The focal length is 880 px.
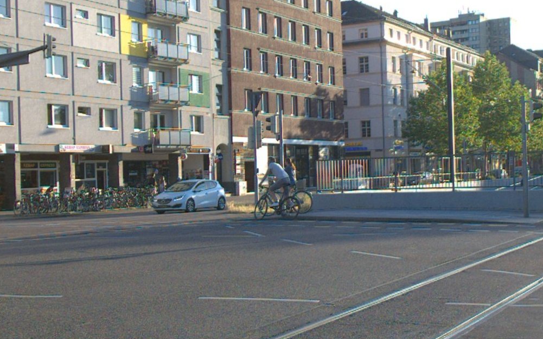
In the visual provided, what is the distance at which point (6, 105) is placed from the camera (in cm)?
4789

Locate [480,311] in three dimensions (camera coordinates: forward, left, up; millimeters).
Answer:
(9313, -2216, -1438)

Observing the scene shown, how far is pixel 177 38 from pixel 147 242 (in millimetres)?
44508

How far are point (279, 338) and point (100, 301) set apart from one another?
121 inches

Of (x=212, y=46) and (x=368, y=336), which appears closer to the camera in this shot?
(x=368, y=336)

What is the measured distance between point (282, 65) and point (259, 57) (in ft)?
13.5

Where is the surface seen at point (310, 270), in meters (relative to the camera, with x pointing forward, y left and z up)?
(13.06, -0.58, -1.43)

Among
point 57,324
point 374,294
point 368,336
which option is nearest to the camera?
point 368,336

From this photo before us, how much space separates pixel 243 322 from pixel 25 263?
704cm

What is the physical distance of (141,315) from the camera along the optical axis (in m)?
9.37

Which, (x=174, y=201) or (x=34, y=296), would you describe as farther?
(x=174, y=201)

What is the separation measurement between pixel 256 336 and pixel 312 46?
238 feet

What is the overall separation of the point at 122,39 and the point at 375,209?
31.9 m

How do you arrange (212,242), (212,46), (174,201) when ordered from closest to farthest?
(212,242)
(174,201)
(212,46)

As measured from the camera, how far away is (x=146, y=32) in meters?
58.3

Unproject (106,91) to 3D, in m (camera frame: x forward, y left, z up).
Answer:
(54.64, 10.30, 4.62)

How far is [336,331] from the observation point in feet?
27.1

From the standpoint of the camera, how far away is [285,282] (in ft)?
38.7

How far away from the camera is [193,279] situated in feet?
39.9

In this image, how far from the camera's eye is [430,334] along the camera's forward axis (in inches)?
317

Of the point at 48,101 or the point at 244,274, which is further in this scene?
the point at 48,101

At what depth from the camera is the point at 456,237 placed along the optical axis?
18.1 metres

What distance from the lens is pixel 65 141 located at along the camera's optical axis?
51.4 m
